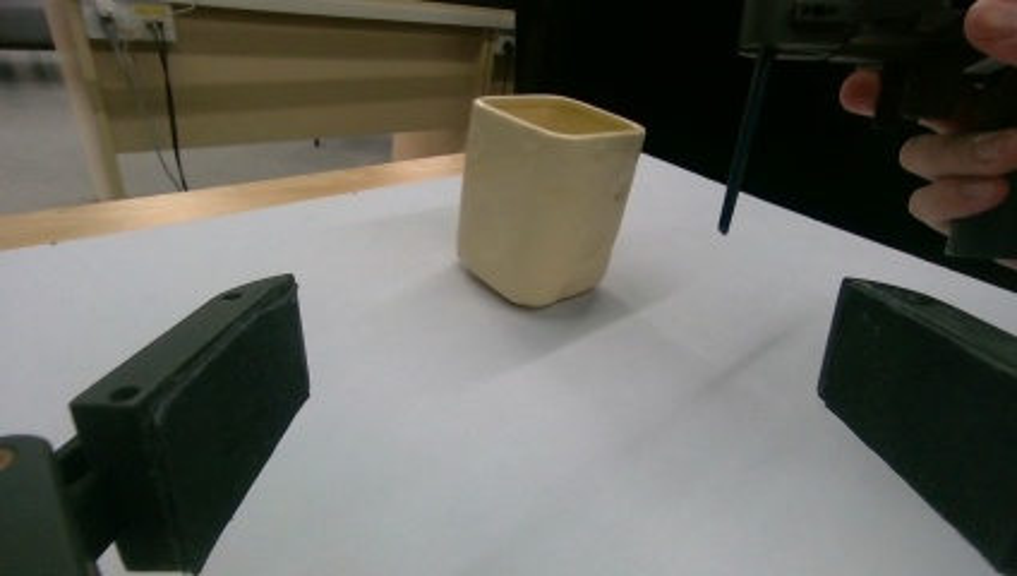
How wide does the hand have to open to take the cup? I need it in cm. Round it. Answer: approximately 10 cm
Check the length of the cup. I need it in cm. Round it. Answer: approximately 14 cm
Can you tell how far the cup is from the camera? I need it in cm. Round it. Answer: approximately 27 cm
